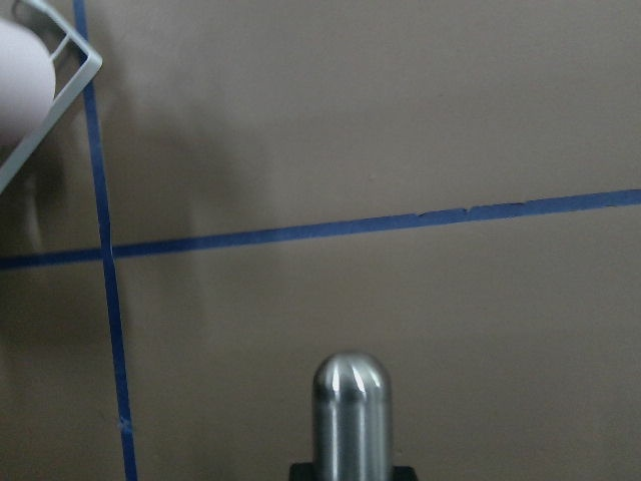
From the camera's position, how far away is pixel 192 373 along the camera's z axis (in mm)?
345

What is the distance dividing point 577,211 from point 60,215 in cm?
37.3

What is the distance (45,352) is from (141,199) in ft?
0.48

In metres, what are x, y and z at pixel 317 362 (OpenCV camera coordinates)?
(-0.002, 0.084, 0.329)

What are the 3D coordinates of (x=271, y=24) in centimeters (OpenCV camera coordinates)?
(-3.5, -15.5, 33.0)

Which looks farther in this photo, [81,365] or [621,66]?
[81,365]

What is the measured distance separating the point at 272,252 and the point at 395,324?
99mm

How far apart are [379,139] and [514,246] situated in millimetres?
114

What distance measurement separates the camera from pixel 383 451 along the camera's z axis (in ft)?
0.46

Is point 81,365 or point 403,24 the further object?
point 81,365

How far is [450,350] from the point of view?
1.030ft

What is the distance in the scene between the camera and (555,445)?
30.4 centimetres

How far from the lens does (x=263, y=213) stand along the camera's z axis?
1.096ft

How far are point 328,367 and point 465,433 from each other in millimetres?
211

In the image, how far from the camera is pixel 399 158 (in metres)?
0.32

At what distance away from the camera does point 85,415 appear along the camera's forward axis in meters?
0.36

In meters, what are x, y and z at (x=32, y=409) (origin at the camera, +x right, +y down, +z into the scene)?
(-0.230, 0.133, 0.370)

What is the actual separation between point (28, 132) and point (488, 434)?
1.143 ft

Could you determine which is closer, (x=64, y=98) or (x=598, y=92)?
(x=598, y=92)

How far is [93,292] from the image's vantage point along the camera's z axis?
35.9 centimetres

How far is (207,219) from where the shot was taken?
0.34 m
